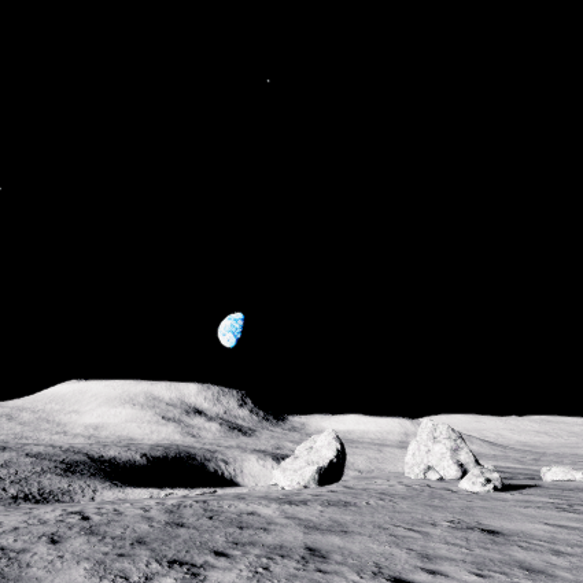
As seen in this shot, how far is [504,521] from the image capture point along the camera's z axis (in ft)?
41.6

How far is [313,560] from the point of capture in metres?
8.06

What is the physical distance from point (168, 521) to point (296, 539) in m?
4.58

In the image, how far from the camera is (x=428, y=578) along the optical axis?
7.11 metres

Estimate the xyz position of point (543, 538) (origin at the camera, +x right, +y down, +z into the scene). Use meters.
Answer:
(6.40, 6.41, 10.57)

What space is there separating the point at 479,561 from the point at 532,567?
94 centimetres

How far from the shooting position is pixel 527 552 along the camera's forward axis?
9.15 m

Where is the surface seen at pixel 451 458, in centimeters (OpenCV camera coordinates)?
(1450, 1573, 3852)

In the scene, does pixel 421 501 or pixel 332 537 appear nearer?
pixel 332 537

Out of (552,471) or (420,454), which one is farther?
(420,454)

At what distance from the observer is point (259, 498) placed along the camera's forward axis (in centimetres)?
2073

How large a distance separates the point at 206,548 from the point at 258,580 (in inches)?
107

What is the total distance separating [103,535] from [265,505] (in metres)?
7.20

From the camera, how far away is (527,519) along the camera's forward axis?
13096mm

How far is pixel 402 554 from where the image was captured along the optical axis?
870cm

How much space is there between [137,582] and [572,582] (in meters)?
7.41

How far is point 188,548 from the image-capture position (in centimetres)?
888

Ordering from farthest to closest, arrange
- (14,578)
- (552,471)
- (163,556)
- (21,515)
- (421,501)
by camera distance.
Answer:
(552,471)
(421,501)
(21,515)
(163,556)
(14,578)

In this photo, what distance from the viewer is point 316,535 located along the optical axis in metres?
10.5

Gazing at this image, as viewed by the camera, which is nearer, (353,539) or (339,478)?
(353,539)

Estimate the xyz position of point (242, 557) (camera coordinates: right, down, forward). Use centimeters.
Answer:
(-100, 547, 812)

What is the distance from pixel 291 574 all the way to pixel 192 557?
223cm

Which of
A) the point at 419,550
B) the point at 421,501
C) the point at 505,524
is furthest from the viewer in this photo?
the point at 421,501
